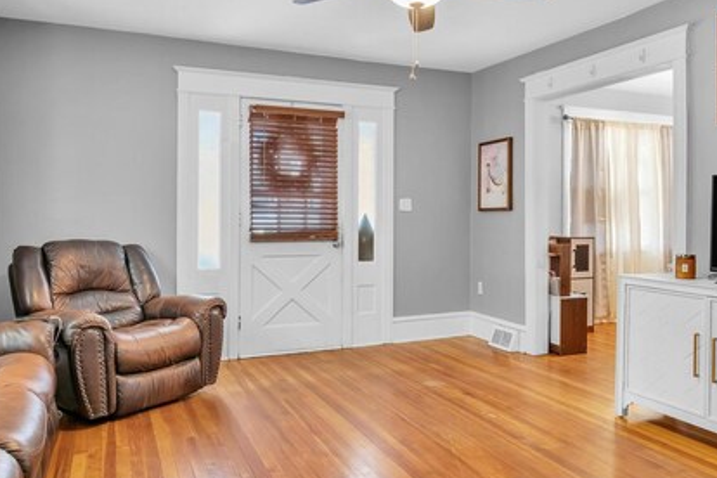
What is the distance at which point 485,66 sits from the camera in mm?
5556

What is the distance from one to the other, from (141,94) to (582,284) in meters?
4.88

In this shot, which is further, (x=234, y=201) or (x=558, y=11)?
(x=234, y=201)

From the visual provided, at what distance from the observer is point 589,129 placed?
661 cm

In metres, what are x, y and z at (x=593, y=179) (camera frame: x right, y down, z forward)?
(2.69, -0.69, 6.61)

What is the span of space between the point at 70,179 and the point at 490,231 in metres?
3.77

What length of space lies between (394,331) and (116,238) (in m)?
2.66

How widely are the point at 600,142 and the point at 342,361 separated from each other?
4087mm

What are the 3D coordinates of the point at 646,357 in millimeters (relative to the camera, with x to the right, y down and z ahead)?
(1696, 700, 3407)

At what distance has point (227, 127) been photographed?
4.76 m

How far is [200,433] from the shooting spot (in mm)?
3118

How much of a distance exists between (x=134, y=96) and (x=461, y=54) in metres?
2.85

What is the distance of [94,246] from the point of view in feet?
13.1

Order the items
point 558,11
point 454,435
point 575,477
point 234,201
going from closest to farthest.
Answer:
point 575,477 → point 454,435 → point 558,11 → point 234,201

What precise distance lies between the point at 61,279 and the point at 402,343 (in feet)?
10.0

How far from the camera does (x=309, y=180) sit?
5.06 metres

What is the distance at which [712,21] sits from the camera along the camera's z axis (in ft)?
11.5

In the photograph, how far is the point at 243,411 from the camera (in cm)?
351

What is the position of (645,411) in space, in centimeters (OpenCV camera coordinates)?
(181, 109, 366)

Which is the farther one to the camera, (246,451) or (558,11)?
(558,11)

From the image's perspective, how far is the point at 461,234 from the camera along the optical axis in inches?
230

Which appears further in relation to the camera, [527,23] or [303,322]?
[303,322]

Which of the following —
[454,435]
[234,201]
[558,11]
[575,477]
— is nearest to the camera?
[575,477]
